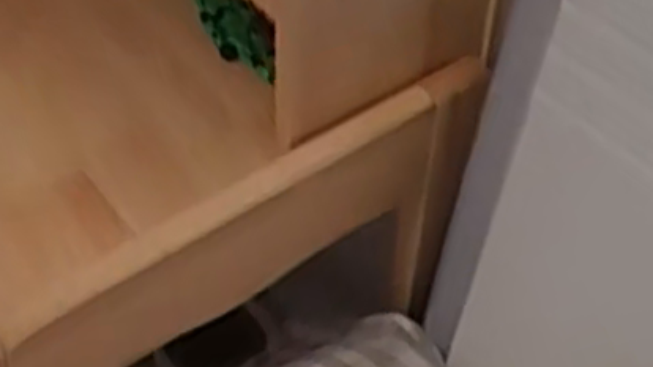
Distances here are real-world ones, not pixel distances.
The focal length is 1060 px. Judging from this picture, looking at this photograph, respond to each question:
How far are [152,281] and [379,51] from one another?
22.7cm

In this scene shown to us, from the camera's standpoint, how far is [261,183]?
2.166ft

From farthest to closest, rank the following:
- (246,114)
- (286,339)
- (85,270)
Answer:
(286,339), (246,114), (85,270)

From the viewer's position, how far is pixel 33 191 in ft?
2.240

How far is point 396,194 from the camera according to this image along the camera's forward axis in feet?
2.523

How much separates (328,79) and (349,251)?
0.157 meters

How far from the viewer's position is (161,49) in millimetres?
791

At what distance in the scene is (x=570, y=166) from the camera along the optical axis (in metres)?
0.610

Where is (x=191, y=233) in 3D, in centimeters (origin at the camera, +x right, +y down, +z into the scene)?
(-8.0, 3.0, 63.0)

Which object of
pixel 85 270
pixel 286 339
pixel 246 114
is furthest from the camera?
pixel 286 339

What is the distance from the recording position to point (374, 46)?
0.718 metres

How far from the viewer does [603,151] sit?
1.948 feet

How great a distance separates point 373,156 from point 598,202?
0.529 feet

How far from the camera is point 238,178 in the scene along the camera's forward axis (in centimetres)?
66.8

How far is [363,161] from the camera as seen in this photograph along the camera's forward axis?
71.0 cm

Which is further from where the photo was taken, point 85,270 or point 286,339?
point 286,339

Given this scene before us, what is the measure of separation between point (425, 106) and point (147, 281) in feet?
0.754

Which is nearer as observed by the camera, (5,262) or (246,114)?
(5,262)

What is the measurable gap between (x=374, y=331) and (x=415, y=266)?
6.5 cm

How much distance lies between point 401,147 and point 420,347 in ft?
0.593

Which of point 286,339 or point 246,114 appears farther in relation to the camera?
point 286,339

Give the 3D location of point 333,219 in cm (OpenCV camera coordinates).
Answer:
(0.4, 2.4, 71.7)

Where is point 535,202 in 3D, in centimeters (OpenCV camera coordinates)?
(12.1, 1.1, 63.9)
